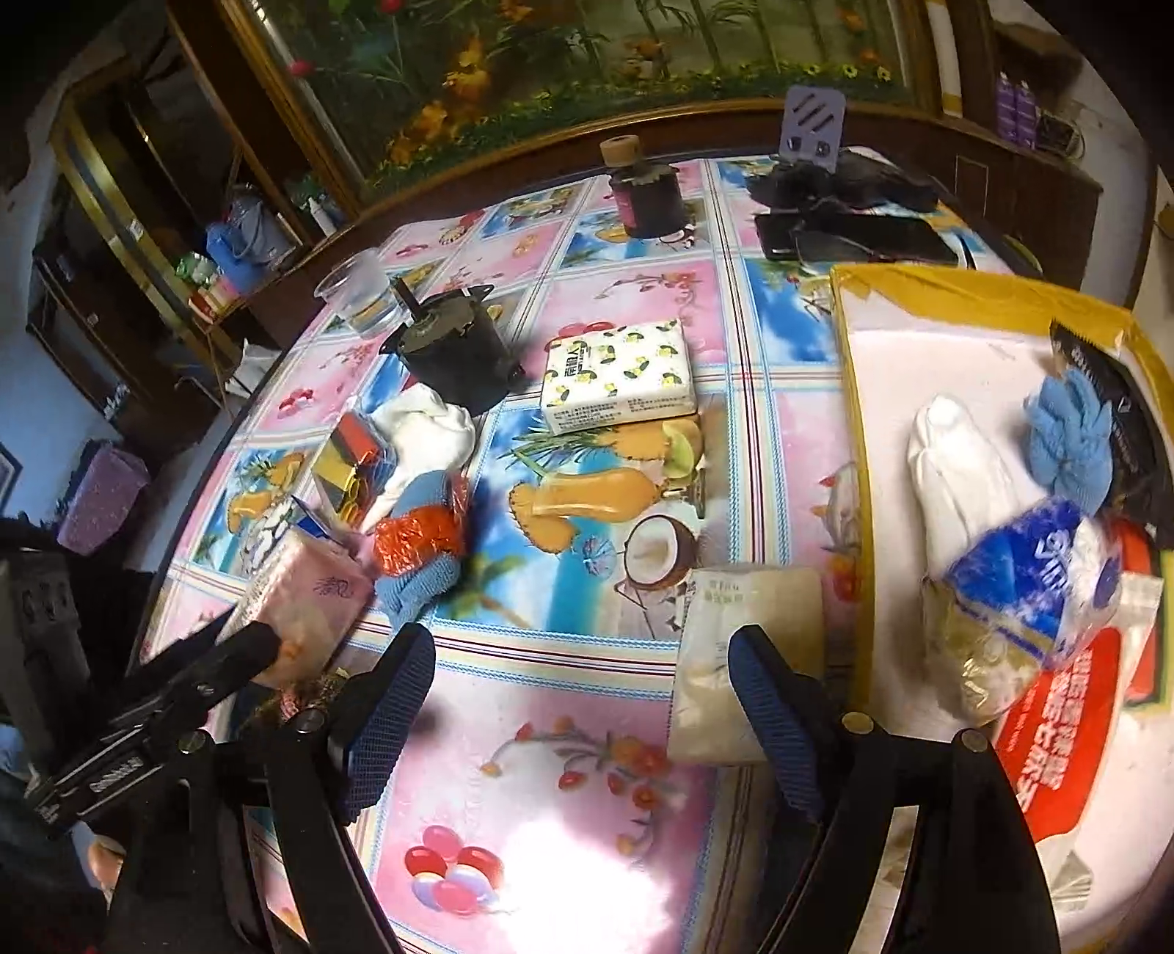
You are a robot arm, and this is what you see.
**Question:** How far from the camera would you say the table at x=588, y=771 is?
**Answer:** about 14.3 cm

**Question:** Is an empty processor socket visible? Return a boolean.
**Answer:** false

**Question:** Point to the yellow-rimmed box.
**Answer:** x=887, y=458

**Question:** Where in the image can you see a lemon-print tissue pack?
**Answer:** x=621, y=375

